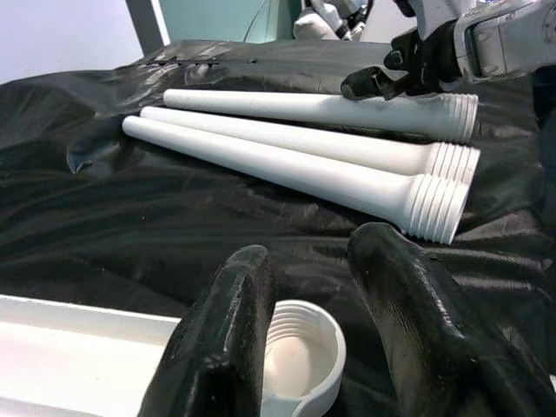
**what is distance of the point at (492, 52) to the camera**
24.5 centimeters.

**Is it the case that the point at (196, 132) lies farther from the camera than the point at (463, 19)? Write 1 for yes and 0 for no.**
1

**What's the range from the camera to the point at (412, 79)?**
29.8 centimeters.

